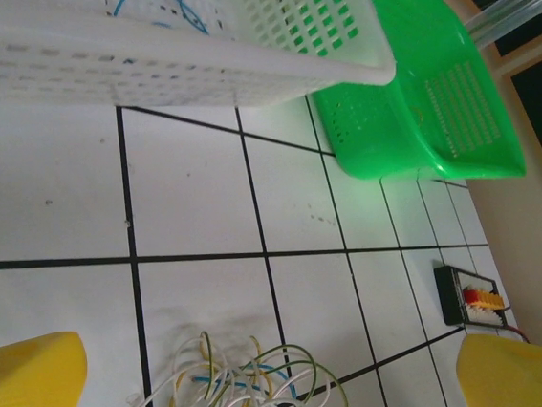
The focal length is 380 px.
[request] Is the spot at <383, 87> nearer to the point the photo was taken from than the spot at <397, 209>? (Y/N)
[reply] Y
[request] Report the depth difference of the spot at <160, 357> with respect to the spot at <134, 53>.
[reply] ~2.8 in
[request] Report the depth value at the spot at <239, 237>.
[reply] ~10.4 in
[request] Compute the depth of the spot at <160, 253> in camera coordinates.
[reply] ~8.6 in
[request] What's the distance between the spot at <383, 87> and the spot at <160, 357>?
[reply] ~10.1 in
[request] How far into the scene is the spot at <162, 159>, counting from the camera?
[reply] ~9.6 in
